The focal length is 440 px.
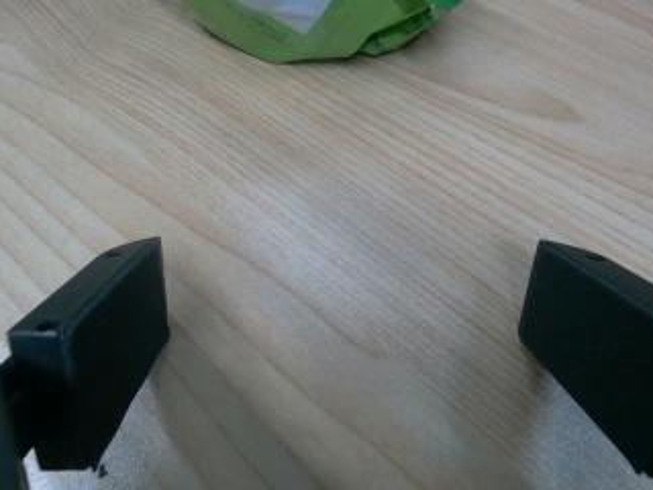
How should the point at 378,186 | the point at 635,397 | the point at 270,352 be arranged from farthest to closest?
the point at 378,186 → the point at 270,352 → the point at 635,397

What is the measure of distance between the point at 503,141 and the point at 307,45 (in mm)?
63

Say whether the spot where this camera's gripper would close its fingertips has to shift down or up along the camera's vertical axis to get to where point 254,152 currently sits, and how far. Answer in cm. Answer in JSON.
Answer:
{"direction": "up", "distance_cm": 3.4}

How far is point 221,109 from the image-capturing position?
129 millimetres

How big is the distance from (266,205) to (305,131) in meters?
0.027

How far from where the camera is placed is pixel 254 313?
3.96 inches

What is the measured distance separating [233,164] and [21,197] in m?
0.057

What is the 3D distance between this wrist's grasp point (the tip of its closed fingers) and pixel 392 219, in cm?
2.1

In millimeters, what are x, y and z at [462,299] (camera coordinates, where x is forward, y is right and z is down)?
(105, 31, 13)

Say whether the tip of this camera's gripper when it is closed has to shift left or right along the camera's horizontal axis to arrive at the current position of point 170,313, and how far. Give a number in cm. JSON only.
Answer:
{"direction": "left", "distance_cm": 3.8}

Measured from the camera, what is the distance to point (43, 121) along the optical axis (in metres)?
0.124

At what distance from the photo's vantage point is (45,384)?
5.7 cm

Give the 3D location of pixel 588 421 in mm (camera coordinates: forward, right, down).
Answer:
(94, 54, 36)

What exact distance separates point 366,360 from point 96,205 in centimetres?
7.9

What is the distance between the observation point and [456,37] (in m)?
0.148

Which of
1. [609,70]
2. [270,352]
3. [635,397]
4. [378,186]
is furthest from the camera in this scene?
[609,70]

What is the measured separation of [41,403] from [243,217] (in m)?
0.064

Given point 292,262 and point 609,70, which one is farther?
point 609,70

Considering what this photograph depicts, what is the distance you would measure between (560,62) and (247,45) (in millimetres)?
99

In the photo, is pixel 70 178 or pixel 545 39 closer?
pixel 70 178

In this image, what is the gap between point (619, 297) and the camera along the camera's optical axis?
6.9 centimetres

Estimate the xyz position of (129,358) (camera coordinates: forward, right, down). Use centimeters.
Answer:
(7.2, -3.3, 1.9)

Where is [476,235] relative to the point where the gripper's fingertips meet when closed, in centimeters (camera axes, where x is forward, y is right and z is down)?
(0.1, 3.6, -1.1)

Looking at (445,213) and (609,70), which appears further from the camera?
(609,70)

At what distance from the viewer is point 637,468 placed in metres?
0.067

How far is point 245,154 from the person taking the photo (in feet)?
0.399

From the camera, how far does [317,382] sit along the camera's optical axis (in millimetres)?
94
